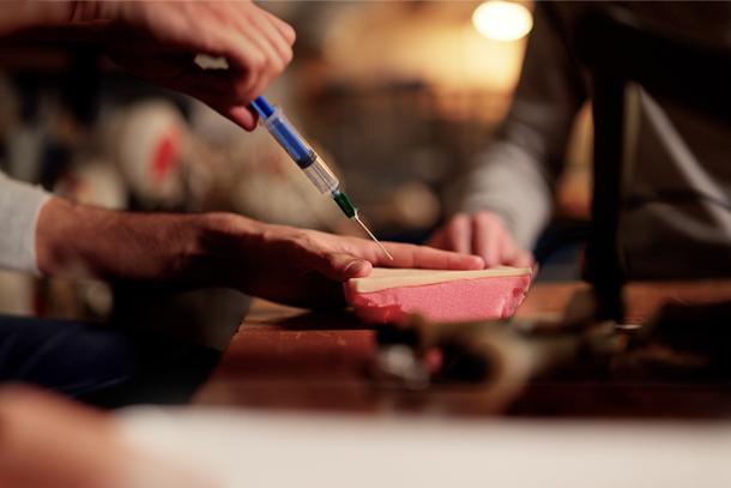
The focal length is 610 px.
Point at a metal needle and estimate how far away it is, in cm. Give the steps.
Location: (372, 235)
Opposite edges: (354, 215), (392, 260)
Size in pixels = √((392 - 354)² + (260 - 215)²) = 59 px
Real size ≈ 3.4 cm
Distance = focal length × real size / size in pixels = 610 × 3.4 / 59 = 35.2 cm
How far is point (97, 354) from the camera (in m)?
0.370
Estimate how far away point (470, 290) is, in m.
0.294
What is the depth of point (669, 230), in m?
0.492
